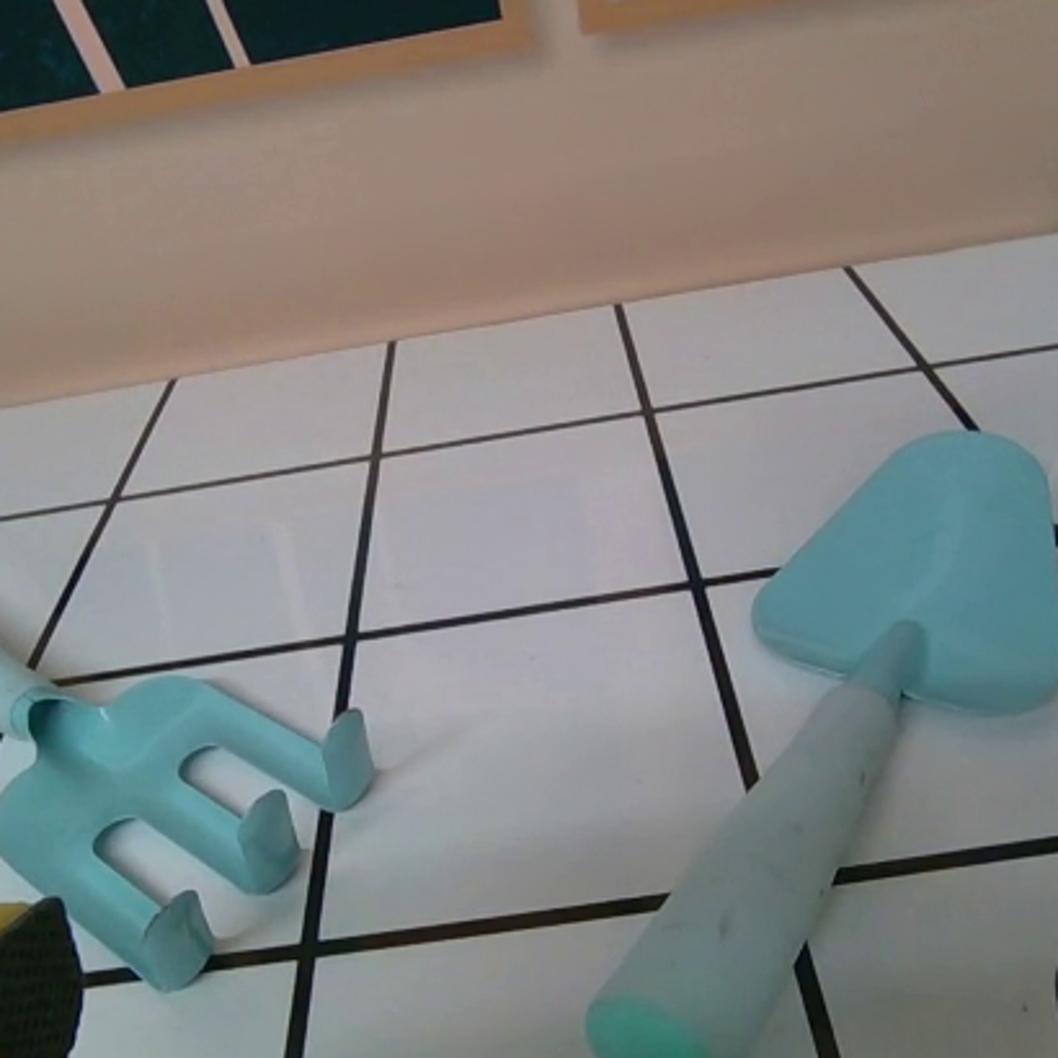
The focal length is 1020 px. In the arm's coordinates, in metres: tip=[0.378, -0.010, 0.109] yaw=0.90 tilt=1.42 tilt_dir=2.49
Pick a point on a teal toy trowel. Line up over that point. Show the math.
Teal toy trowel: pixel (925, 592)
Spot straight below the gripper: below the image
Gap right in the image ≈ 0.081 m
Gap up in the image ≈ 0.147 m
Image right, in the arm's axes = (cos(yaw), sin(yaw)) = (cos(0.90), sin(0.90)) = (0.622, 0.783)
Image up, in the arm's axes = (-sin(yaw), cos(yaw)) = (-0.783, 0.622)
Move = gap right · image right + gap up · image up = 0.081 · (0.622, 0.783) + 0.147 · (-0.783, 0.622) = (-0.065, 0.155) m
Target = tip + move = (0.378, -0.010) + (-0.065, 0.155) = (0.313, 0.145) m
Length of the move = √((-0.065)² + 0.155²) = 0.168 m
Lined up already (within 0.02 m)? 0.168 ≥ 0.02, so no
